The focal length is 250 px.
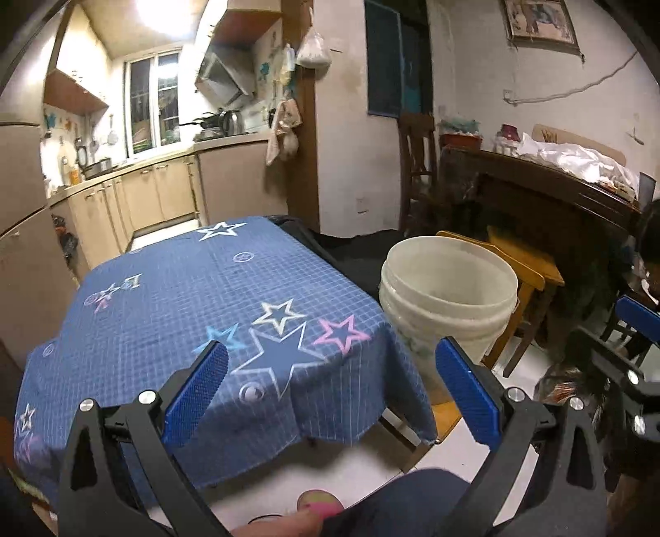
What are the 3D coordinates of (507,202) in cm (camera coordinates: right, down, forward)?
(65.3, -26.1, 74.7)

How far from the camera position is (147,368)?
24.1 centimetres

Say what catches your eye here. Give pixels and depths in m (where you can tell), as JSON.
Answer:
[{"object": "blue star-print cloth", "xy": [198, 306], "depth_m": 0.360}, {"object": "bucket", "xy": [448, 298]}]

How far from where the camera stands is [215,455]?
24.2 cm

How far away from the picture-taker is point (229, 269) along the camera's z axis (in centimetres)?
45.6

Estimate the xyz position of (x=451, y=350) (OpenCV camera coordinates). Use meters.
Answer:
(0.052, 0.034, 0.098)

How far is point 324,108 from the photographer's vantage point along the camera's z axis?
1.114 m

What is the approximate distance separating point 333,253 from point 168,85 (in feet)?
10.573

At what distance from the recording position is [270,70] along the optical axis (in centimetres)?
129.1

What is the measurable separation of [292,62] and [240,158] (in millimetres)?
617

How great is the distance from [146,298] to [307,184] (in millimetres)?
1130

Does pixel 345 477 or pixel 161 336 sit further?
pixel 345 477

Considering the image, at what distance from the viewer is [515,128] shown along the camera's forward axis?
48.66 inches

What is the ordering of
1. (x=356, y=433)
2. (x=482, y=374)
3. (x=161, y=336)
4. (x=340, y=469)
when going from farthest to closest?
(x=340, y=469)
(x=356, y=433)
(x=161, y=336)
(x=482, y=374)

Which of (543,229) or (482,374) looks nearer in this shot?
(482,374)

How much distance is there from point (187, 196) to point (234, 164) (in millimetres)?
1650

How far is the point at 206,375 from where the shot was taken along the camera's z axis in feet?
0.291

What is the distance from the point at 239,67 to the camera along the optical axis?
1.419m
